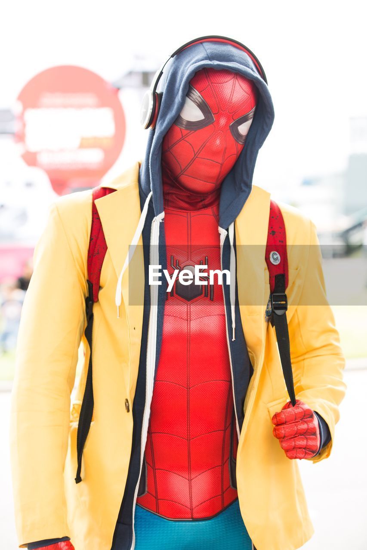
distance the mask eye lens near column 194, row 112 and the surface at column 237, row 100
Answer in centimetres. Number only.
7.7

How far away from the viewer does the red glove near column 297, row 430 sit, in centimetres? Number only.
122.0

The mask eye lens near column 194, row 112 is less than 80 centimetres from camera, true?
no

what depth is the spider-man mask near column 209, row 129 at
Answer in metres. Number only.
1.252

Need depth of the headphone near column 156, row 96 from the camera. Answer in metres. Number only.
1.277

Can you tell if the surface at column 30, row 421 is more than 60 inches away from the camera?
no

